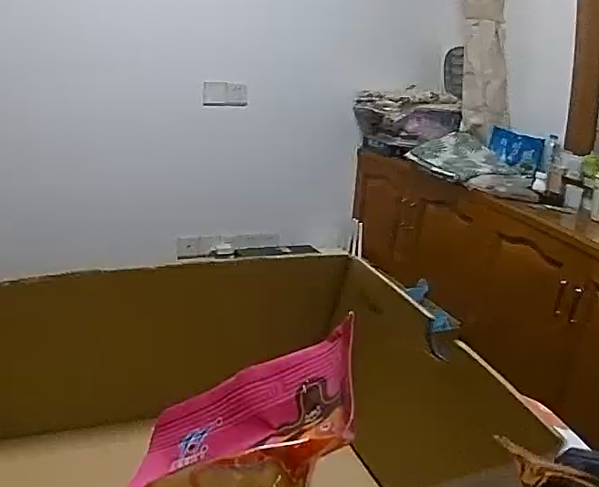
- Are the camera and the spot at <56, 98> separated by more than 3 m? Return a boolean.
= false
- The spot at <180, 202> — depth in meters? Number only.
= 2.10
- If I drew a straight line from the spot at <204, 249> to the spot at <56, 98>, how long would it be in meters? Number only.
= 0.83
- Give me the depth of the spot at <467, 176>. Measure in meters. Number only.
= 1.78
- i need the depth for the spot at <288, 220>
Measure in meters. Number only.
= 2.33
